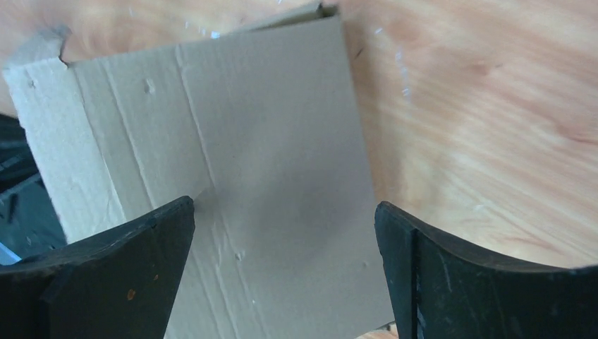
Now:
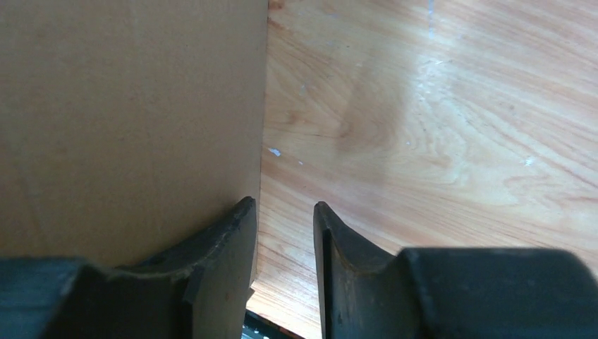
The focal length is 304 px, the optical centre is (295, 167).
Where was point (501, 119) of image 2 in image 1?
[456, 176]
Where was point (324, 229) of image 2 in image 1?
on the gripper
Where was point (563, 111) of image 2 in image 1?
[496, 174]
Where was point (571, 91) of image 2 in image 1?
[500, 162]
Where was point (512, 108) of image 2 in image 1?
[463, 169]
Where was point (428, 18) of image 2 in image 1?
[406, 106]
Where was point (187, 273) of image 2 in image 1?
on the gripper
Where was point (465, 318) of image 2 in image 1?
on the gripper
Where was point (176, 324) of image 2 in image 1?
on the gripper
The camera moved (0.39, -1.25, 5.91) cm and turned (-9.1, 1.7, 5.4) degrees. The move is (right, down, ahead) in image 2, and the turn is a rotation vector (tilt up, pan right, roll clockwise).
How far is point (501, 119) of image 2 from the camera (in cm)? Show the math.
In image 1: (456, 176)
Lens distortion: small
Without the rotation = (456, 176) rotated by (9.1, -1.7, -5.4) degrees = (444, 113)
Shift in x = 444 − 501 = -57 px
Pixels from centre = 444 − 295 = 149 px
Depth = (focal length × move right − pixels from centre × move ahead) ÷ shift = (304 × 0.39 − 149 × 5.91) ÷ (-57) = (118.56 − 880.59) ÷ (-57) = -762.03 ÷ (-57) = 13.4 cm
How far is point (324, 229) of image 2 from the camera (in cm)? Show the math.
In image 1: it moves with the camera, so can't triangulate
Depth by eye ≈ 10.0 cm
